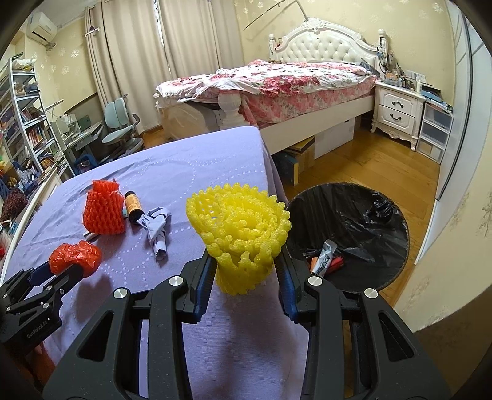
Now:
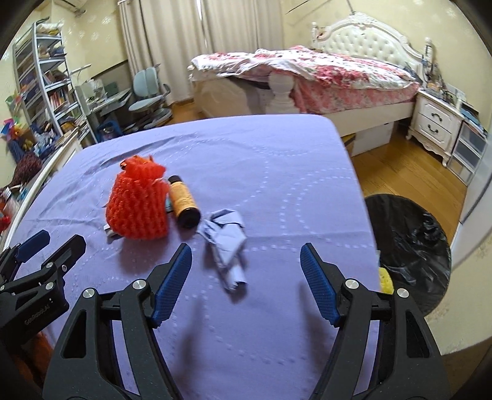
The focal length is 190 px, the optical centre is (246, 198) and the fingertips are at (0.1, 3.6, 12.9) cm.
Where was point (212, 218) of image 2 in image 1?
[149, 214]
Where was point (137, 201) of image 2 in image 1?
[101, 207]
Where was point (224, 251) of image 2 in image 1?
[151, 231]
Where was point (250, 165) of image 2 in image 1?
[183, 176]
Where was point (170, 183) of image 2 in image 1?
[125, 195]
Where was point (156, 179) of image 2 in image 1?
[112, 191]
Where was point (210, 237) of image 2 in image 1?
[145, 225]
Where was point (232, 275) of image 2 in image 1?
[156, 246]
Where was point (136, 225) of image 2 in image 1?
[101, 223]
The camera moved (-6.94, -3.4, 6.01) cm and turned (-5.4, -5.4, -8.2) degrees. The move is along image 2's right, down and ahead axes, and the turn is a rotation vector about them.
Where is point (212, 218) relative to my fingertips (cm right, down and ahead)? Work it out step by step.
Match in image 1: (149, 214)
Lens distortion: too large to triangulate
Depth by eye ≈ 16.1 cm
Right of the camera = (x - centre x) × depth / focal length = (212 - 246) × 16.1 / 190 = -2.9 cm
Down from the camera = (y - centre y) × depth / focal length = (218 - 198) × 16.1 / 190 = 1.7 cm
From the fingertips = (right, down, depth) - fingertips = (-2.9, 1.7, 16.1) - (0.1, 3.6, 12.9) = (-3.0, -1.9, 3.2) cm
Would closing now pinch that exact spot? no
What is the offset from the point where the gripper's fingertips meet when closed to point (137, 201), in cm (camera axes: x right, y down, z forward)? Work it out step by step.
Match in image 1: (101, 207)
Lens distortion: too large to triangulate
Depth by eye ≈ 13.5 cm
Right of the camera ≈ -8.8 cm
Down from the camera ≈ 0.2 cm
From the fingertips = (right, down, depth) - fingertips = (-8.8, 0.2, 13.5) - (0.1, 3.6, 12.9) = (-8.9, -3.4, 0.6) cm
Would closing now pinch that exact spot? no
